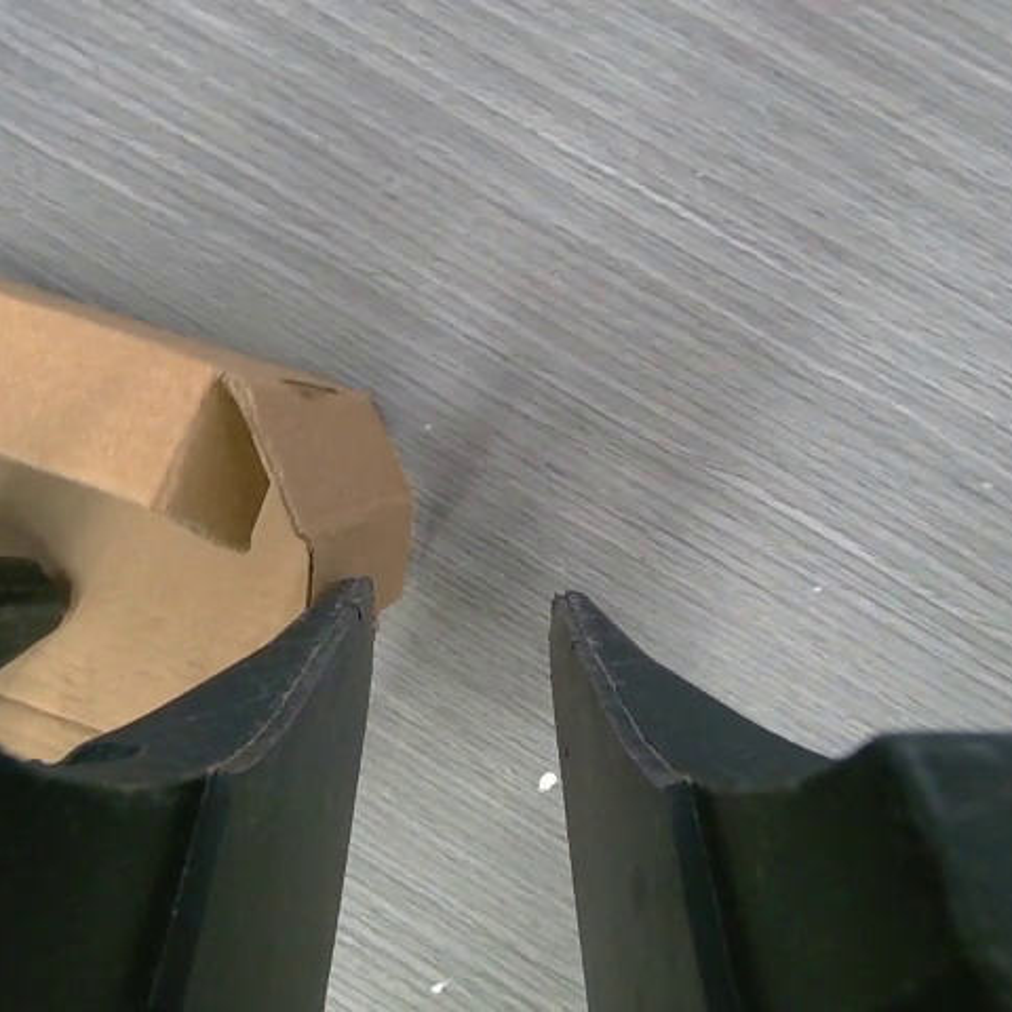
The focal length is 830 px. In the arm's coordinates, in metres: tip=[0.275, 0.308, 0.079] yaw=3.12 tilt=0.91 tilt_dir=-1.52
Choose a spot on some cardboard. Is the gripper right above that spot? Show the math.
Cardboard: pixel (201, 483)
Where the gripper would land: (484, 583)
Error right in the picture ≈ -0.037 m
Error up in the picture ≈ 0.020 m
Picture right, in the arm's axes = (cos(yaw), sin(yaw)) = (cos(3.12), sin(3.12)) = (-1.000, 0.022)
Picture up, in the arm's axes = (-sin(yaw), cos(yaw)) = (-0.022, -1.000)
Move = error right · picture right + error up · picture up = -0.037 · (-1.000, 0.022) + 0.020 · (-0.022, -1.000) = (0.037, -0.021) m
Goal = tip + move = (0.275, 0.308) + (0.037, -0.021) = (0.312, 0.287) m
Length of the move = √(0.037² + (-0.021)²) = 0.043 m
Lined up (within 0.02 m)? 0.043 ≥ 0.02, so no
